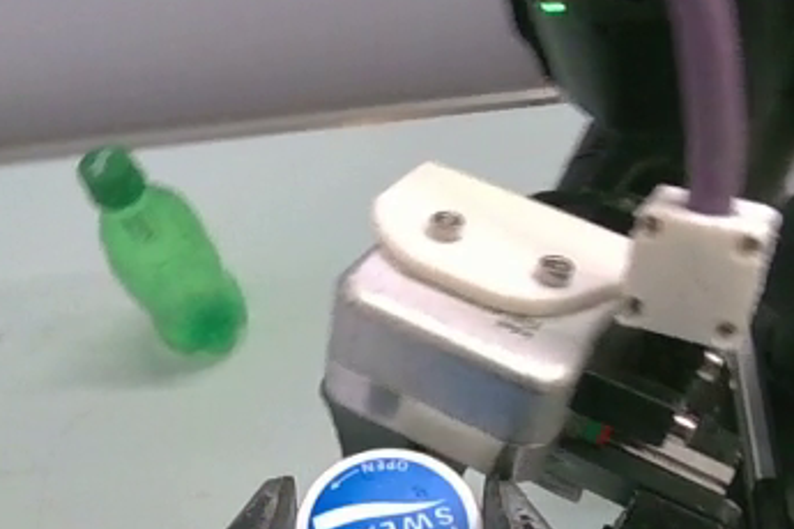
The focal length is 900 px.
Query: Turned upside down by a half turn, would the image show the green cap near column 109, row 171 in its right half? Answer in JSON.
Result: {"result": "yes"}
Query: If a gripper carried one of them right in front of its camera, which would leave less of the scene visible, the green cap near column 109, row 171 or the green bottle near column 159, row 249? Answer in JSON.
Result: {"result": "the green bottle"}
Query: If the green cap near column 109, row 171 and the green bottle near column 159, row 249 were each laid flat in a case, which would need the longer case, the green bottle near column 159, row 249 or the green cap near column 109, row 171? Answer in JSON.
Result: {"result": "the green bottle"}
